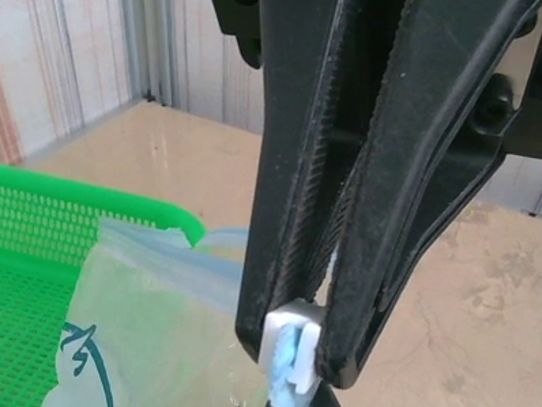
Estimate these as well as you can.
deeper of the surface at (106, 68) and the surface at (61, 170):
The surface at (106, 68).
the surface at (91, 0) or the surface at (297, 166) in front:
The surface at (297, 166).
depth offset the surface at (49, 59) relative to the surface at (42, 242):
21.4 centimetres.
the surface at (251, 87) camera range:
87.2 centimetres.
Distance (the surface at (91, 0), the surface at (297, 166)):
81.0 centimetres.
